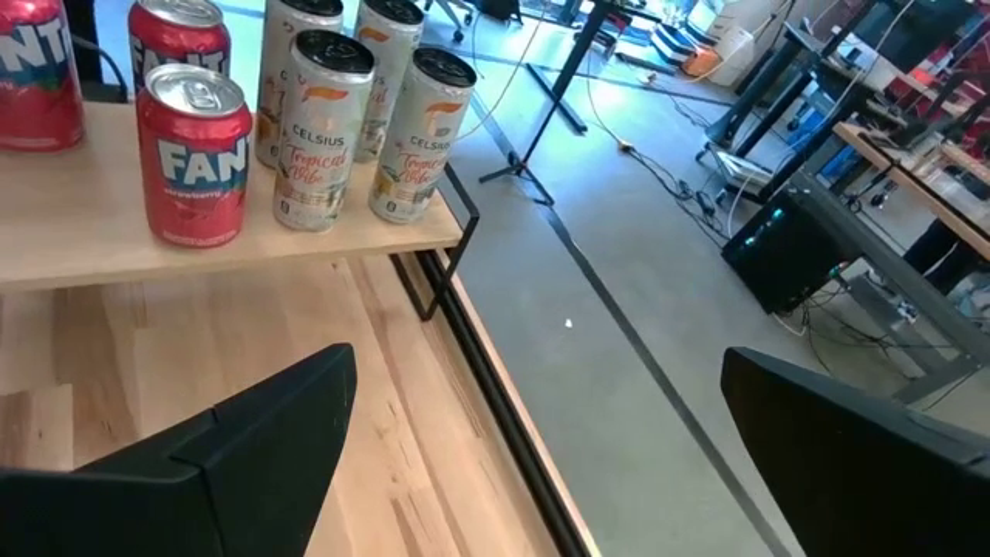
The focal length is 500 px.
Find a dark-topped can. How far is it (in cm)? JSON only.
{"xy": [331, 64], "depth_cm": 33.6}
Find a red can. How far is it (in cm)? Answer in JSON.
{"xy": [180, 36], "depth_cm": 35.5}
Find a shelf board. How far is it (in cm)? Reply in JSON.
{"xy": [78, 240], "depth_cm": 34.7}
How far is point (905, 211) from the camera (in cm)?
304.6
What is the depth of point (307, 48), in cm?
33.4
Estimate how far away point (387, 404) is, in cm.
52.3
